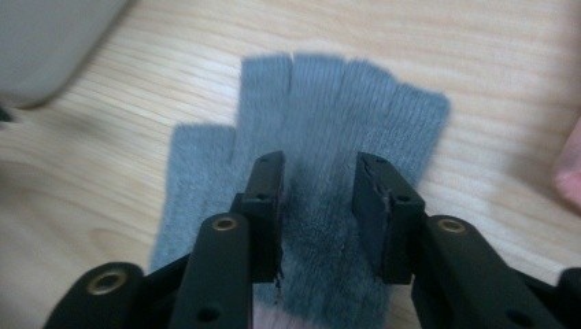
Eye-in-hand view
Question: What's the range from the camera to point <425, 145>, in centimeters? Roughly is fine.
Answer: 10 cm

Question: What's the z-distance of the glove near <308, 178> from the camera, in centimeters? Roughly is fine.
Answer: 10 cm

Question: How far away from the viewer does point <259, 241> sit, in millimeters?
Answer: 72 mm

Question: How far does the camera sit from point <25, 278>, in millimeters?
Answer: 128 mm

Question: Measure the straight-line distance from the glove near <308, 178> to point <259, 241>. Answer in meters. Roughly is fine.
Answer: 0.03 m

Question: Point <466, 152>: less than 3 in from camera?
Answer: No

